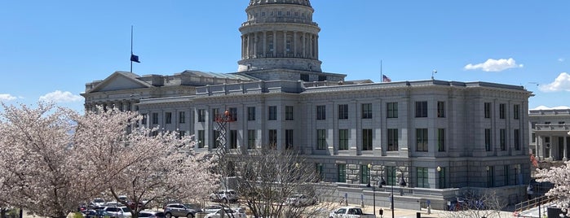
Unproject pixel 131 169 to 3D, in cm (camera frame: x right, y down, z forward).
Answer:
(-837, 332, 3934)

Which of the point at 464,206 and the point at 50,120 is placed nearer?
the point at 50,120

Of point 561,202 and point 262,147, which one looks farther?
point 262,147

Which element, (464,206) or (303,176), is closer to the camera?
(303,176)

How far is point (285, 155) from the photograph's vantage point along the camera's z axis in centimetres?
6225

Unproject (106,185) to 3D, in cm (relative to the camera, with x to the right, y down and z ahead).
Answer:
(-946, 404, 3816)

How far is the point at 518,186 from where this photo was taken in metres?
71.3

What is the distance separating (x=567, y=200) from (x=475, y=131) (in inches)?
1190

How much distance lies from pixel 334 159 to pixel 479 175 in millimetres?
14937

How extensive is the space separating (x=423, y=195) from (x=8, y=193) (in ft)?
132

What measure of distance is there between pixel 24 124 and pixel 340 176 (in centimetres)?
4323

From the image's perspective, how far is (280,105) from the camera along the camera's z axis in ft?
259

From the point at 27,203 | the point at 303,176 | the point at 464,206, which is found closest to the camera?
the point at 27,203

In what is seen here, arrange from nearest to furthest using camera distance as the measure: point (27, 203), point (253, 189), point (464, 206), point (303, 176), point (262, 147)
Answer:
point (27, 203), point (253, 189), point (303, 176), point (464, 206), point (262, 147)

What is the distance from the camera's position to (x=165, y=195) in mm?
41438

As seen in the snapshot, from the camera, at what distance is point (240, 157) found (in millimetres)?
66625

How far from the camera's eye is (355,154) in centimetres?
7388

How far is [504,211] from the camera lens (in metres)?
63.1

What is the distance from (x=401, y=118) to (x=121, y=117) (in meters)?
34.1

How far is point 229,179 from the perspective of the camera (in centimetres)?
7481

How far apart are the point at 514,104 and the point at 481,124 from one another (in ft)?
24.8

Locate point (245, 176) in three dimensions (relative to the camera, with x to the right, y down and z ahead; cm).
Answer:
(-281, 483, 5172)

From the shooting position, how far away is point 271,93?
79.4 metres
